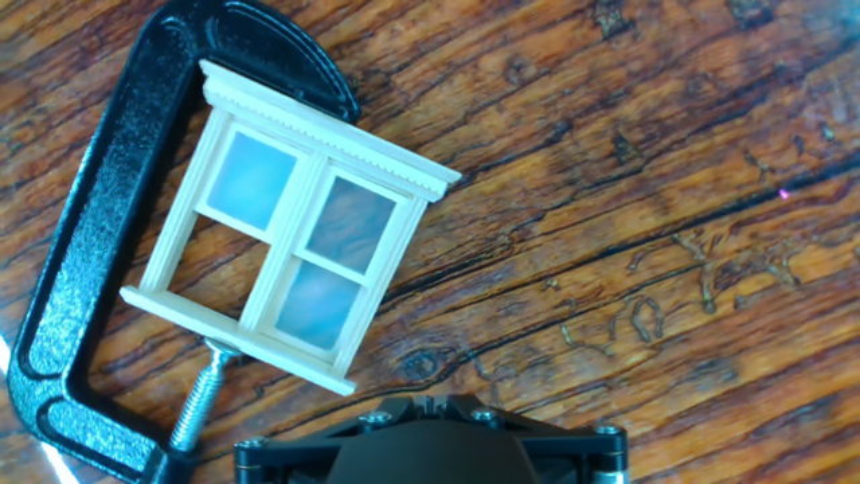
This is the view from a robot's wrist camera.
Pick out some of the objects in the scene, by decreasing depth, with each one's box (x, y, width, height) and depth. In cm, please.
black metal C-clamp: [7, 0, 353, 484], 36.7 cm
white miniature window frame: [121, 61, 339, 334], 36.6 cm

